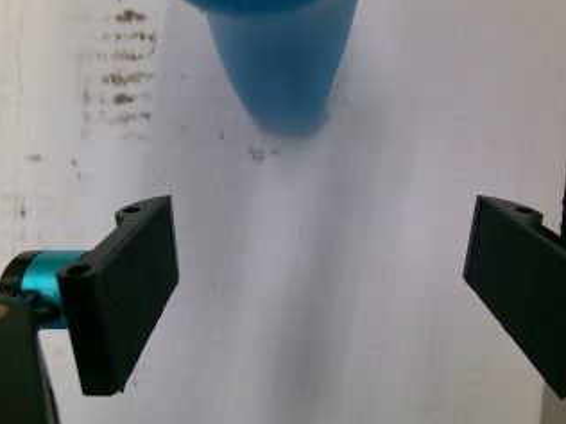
At what distance from the camera does pixel (65, 176) appear? Tell me briefly.
Close to 0.217 m.
At what distance from the camera does pixel (432, 312) appear? Tell me briefly.
Close to 0.204 m.
At what distance from the camera does pixel (389, 251) appear? Tell me briefly.
Close to 0.205 m.
At what distance from the camera does pixel (17, 70) appear? Tell me briefly.
Close to 0.217 m.
